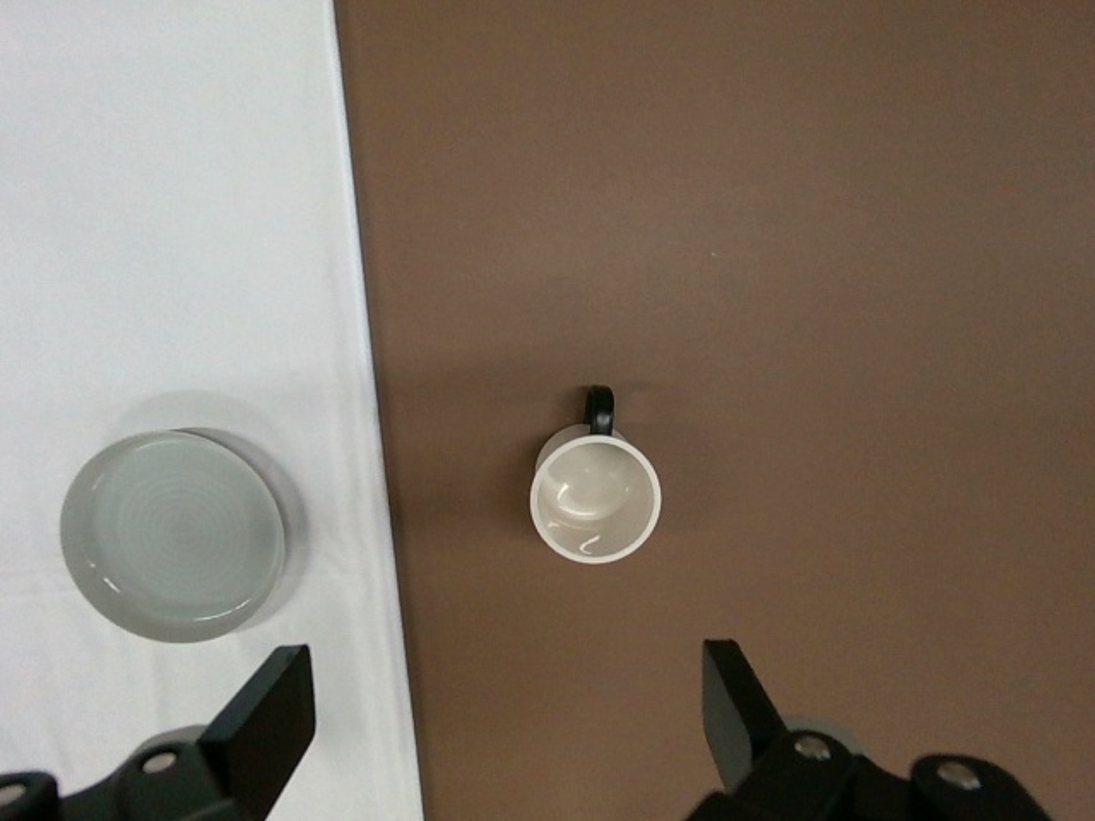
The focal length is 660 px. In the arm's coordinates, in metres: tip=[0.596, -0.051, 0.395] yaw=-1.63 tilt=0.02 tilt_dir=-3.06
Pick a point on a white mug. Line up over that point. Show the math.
White mug: at (596, 500)
Where the gripper would land: (533, 420)
Gap right in the image ≈ 0.052 m
Gap up in the image ≈ -0.069 m
Image right, in the arm's axes = (cos(yaw), sin(yaw)) = (cos(-1.63), sin(-1.63)) = (-0.059, -0.998)
Image up, in the arm's axes = (-sin(yaw), cos(yaw)) = (0.998, -0.059)
Move = gap right * image right + gap up * image up = 0.052 * (-0.059, -0.998) + (-0.069) * (0.998, -0.059) = (-0.072, -0.048) m
New position = tip + move = (0.596, -0.051) + (-0.072, -0.048) = (0.524, -0.099) m
Length of the move = sqrt((-0.072)^2 + (-0.048)^2) = 0.087 m
Lined up before moving (within 0.02 m)? 0.087 >= 0.02, so no
